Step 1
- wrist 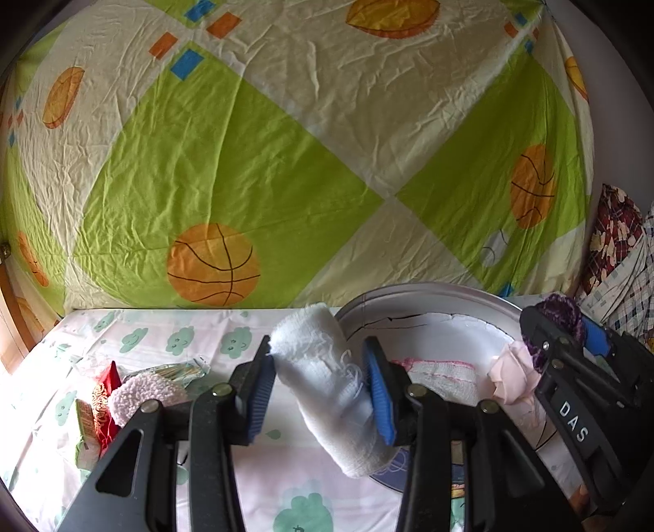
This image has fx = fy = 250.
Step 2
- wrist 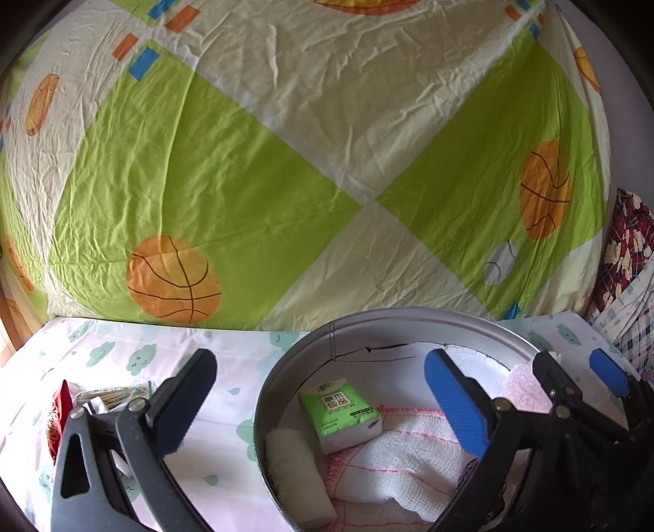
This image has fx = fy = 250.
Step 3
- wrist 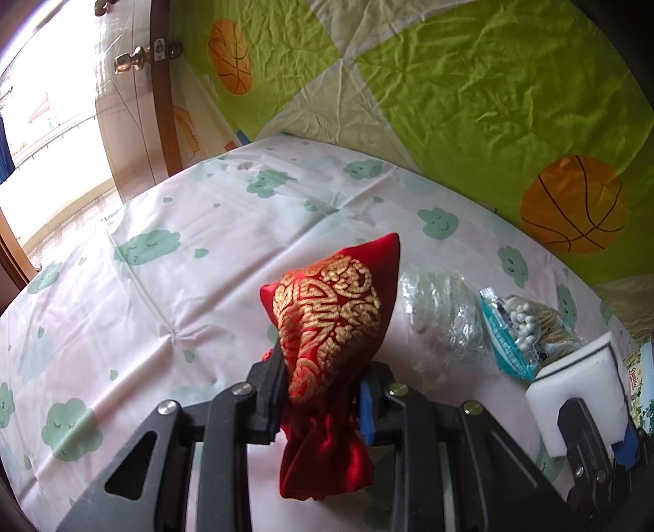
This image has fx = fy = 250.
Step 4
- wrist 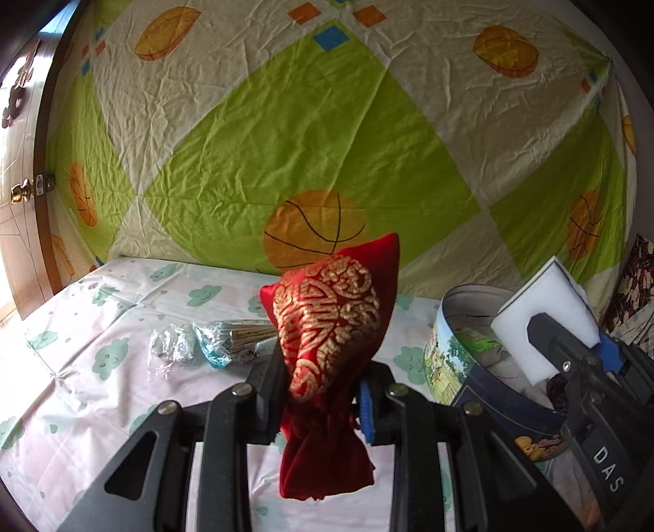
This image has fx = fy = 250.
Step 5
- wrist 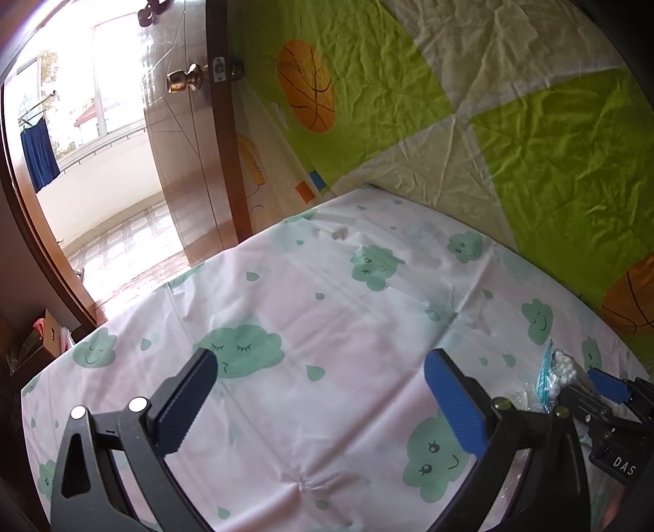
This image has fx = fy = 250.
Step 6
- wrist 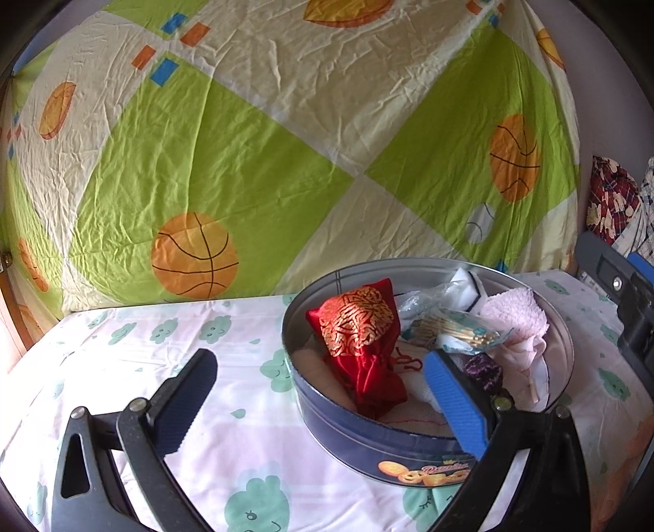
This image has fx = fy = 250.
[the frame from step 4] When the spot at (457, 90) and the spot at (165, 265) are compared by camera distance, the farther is the spot at (165, 265).
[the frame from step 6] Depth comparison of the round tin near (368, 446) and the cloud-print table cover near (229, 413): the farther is the cloud-print table cover.
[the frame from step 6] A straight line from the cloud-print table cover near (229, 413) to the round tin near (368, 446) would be 135 mm long.
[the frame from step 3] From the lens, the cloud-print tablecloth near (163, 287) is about 153 mm away.
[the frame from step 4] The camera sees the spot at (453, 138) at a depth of 262 mm.
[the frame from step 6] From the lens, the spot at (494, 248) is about 367 mm away.
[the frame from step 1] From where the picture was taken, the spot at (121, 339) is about 316 mm away.
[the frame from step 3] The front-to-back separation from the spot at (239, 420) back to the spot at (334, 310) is 29 mm.
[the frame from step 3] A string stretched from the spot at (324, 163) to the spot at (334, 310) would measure 263 mm.
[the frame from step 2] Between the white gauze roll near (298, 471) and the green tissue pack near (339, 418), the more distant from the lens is the green tissue pack.
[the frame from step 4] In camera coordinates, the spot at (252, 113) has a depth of 272 mm.
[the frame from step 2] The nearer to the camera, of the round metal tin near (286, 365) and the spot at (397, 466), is the spot at (397, 466).
